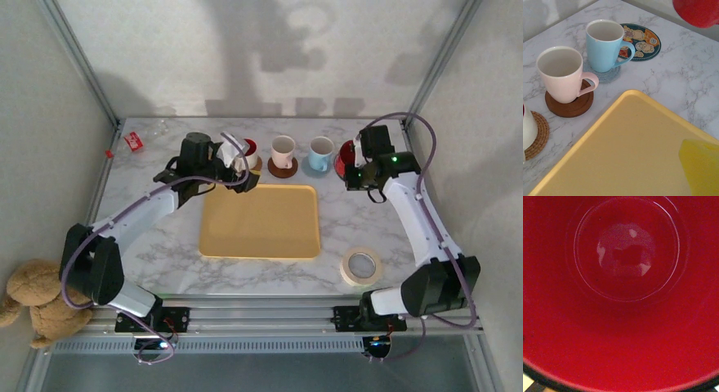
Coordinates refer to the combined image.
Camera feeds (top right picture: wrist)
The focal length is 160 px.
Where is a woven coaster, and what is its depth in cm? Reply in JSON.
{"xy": [540, 132], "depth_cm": 31.5}
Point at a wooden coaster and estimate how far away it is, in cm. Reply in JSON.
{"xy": [571, 108], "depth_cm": 34.6}
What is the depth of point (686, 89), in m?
0.405
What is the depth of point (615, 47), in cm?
33.8
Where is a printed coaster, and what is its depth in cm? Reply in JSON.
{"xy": [643, 38], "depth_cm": 50.7}
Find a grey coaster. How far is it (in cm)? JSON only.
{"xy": [610, 75], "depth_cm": 40.9}
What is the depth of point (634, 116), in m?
0.350
